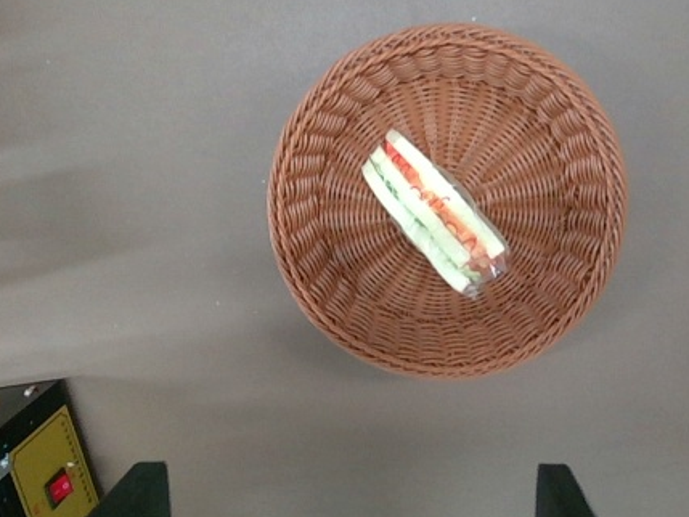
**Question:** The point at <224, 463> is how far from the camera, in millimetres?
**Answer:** 647 millimetres

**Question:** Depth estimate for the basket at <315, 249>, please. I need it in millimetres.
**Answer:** 556 millimetres

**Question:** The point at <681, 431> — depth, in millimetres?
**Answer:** 587 millimetres

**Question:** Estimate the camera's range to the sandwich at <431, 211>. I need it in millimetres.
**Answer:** 471 millimetres

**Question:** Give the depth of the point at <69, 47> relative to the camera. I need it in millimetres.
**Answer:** 562 millimetres

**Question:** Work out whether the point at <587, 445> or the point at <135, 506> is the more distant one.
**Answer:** the point at <587, 445>

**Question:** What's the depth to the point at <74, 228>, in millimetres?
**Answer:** 602 millimetres

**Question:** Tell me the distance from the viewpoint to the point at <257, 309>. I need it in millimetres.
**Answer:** 602 millimetres

